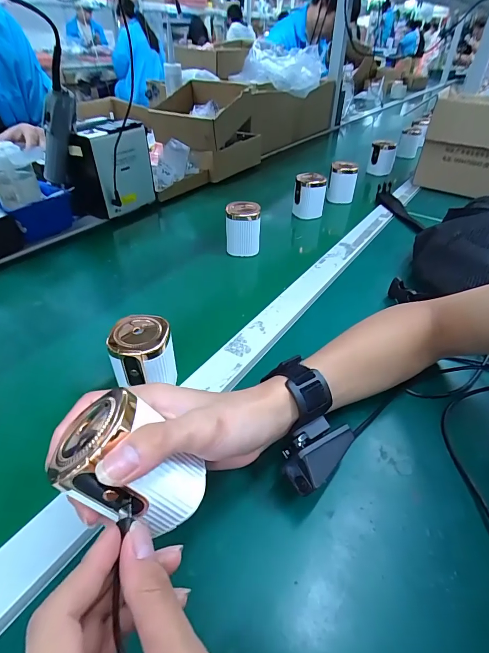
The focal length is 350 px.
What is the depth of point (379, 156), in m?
0.864
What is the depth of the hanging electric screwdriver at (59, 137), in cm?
58.0
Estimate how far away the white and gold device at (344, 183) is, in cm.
73.5
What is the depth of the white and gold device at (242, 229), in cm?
56.7
